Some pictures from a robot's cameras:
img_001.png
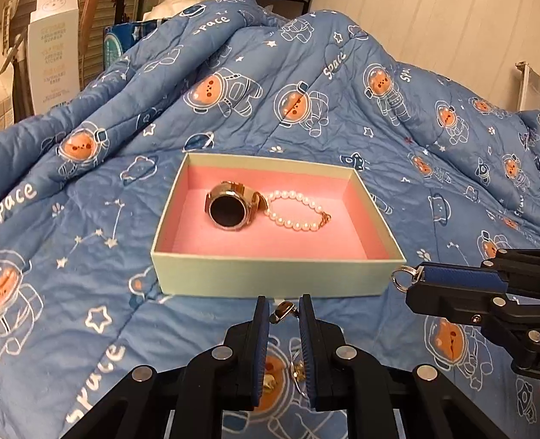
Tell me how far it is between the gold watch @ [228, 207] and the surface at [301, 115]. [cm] 24.4
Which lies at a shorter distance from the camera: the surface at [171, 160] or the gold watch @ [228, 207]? gold watch @ [228, 207]
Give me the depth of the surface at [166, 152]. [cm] 34.5
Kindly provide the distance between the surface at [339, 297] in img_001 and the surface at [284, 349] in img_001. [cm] 7.3
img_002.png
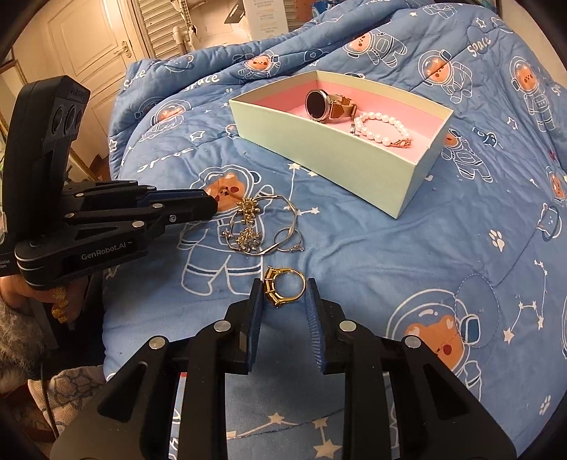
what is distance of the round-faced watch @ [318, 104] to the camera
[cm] 22.1
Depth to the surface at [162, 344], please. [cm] 6.3
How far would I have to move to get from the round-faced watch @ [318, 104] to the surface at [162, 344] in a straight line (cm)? 25.9
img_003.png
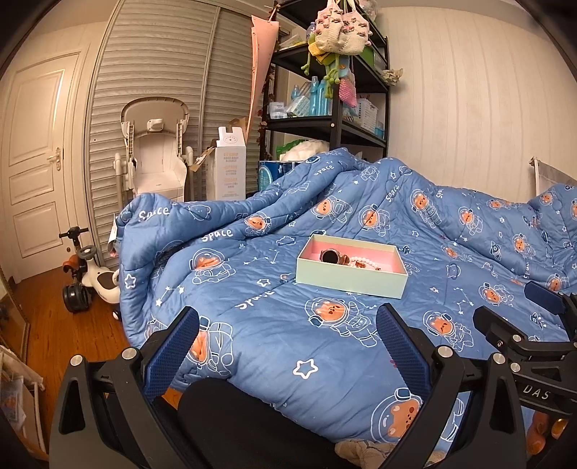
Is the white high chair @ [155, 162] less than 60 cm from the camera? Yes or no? No
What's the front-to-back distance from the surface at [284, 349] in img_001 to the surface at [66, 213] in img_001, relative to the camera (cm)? 4.8
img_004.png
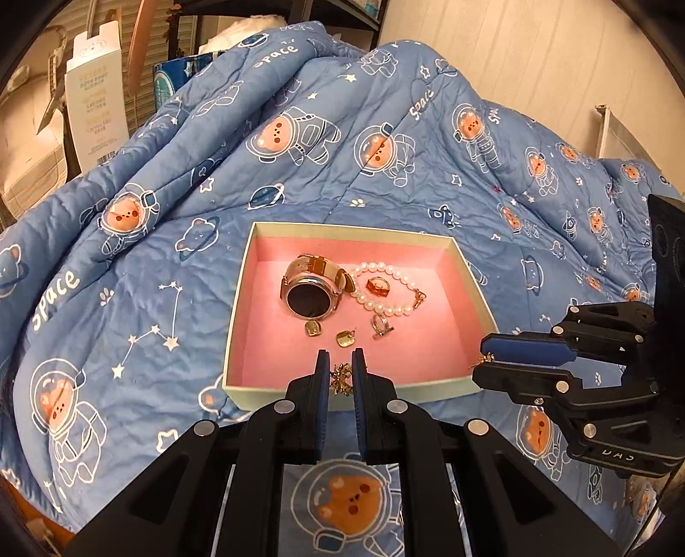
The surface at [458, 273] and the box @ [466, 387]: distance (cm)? 11.4
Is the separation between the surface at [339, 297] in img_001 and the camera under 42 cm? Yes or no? Yes
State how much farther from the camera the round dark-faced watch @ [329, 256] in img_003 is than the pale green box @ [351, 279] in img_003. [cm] 8.9
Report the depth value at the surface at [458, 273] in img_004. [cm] 23.9
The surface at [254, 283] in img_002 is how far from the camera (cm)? 11.4
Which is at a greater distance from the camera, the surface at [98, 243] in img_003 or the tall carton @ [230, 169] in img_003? surface at [98, 243] in img_003
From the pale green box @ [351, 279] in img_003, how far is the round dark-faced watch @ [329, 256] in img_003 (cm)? 9.8
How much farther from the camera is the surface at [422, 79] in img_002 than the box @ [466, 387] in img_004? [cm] 7.1
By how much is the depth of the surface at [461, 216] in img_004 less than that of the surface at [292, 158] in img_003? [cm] 59.5
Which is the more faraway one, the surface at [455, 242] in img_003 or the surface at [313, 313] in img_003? surface at [455, 242] in img_003
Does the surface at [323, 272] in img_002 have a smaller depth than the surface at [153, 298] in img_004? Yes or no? Yes
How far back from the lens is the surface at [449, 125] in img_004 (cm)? 34.8
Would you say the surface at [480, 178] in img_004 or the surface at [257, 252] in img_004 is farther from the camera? surface at [480, 178] in img_004
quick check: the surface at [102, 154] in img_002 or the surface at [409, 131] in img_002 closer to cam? surface at [409, 131] in img_002
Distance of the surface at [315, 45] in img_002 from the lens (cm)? 29.8
